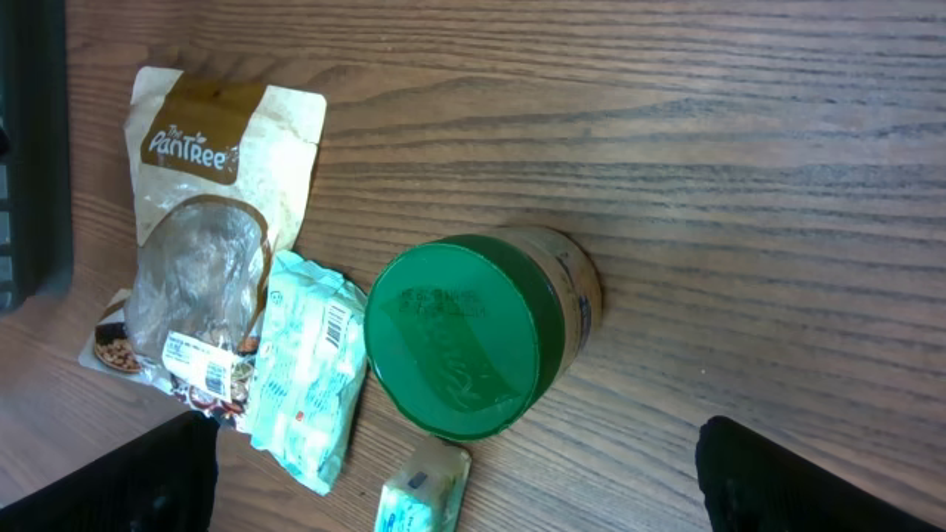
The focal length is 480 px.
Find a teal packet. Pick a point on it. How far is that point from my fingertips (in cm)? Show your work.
Where the fingertips would meet: pixel (467, 439), depth ≈ 9.5 cm
Teal packet: pixel (311, 359), depth ≈ 27.6 cm
Forward = object depth - fingertip depth = 27.6 - 9.5 = 18.1 cm
Right of the fingertips ≈ -9.1 cm
Down from the fingertips ≈ 2.1 cm
Straight-line distance = sqrt(forward^2 + right^2 + down^2) = sqrt(18.1^2 + (-9.1)^2 + 2.1^2) = 20.4 cm
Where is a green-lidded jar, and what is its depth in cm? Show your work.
Pixel: (484, 311)
Opposite edges: (410, 250), (548, 388)
Size in the image = sqrt((548 - 410)^2 + (388 - 250)^2) = 195 px
Physical size ≈ 6.1 cm
Depth = focal length * physical size / size in the image = 480 * 6.1 / 195 = 15.0 cm
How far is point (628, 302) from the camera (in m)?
0.21
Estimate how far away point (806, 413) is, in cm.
18.3
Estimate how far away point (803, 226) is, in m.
0.17
